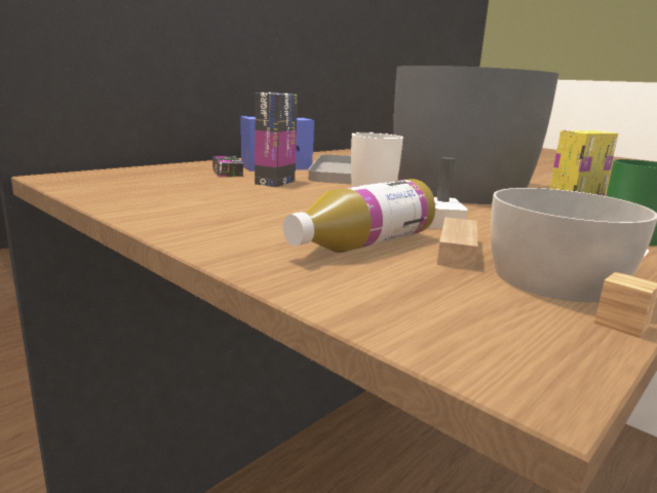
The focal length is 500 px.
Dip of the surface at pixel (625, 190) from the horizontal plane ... 89°
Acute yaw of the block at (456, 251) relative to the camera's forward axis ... 15°
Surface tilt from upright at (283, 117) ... 0°
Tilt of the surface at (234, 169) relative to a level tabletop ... 90°
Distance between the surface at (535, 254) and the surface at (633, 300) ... 7.9 centimetres
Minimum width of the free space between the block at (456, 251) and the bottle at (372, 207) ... 1.2 centimetres
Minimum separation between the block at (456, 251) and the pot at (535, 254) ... 1.2 centimetres
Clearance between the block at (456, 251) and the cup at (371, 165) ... 12.4 centimetres
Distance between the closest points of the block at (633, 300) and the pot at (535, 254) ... 1.1 centimetres
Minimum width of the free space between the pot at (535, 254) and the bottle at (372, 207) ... 8.1 centimetres
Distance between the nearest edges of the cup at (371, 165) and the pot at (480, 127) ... 6.9 centimetres
